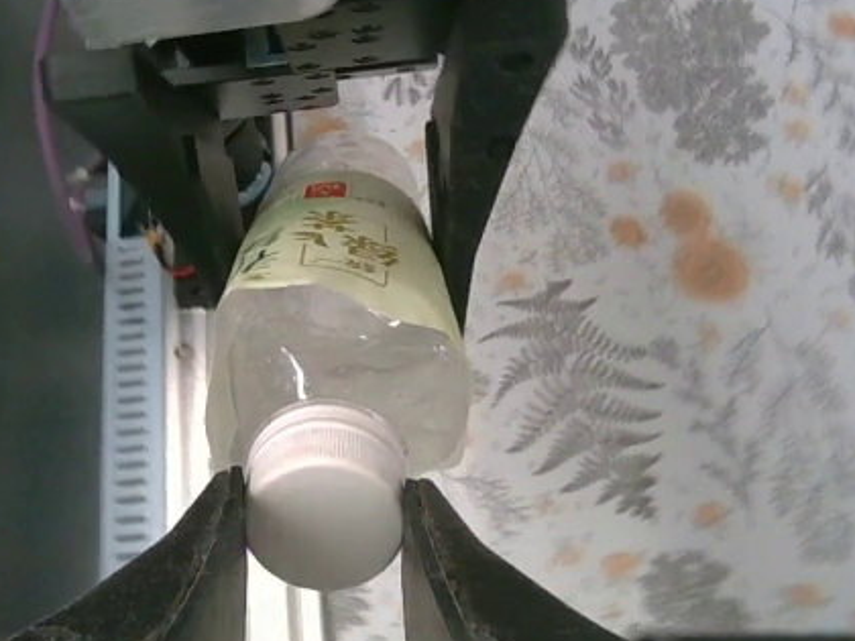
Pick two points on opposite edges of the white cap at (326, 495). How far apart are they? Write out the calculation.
Real size: about 3.4 cm
Edges: (326, 403), (326, 591)
Size in the image = 591 - 403 = 188 px
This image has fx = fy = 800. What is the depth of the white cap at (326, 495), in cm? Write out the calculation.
Distance from the camera = focal length * real size / size in the image = 800 * 3.4 / 188 = 14.5 cm
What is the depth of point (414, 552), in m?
0.115
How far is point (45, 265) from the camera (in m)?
0.554
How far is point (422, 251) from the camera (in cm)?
21.1
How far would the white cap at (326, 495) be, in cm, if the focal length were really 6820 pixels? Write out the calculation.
Distance from the camera = focal length * real size / size in the image = 6820 * 3.4 / 188 = 123.3 cm
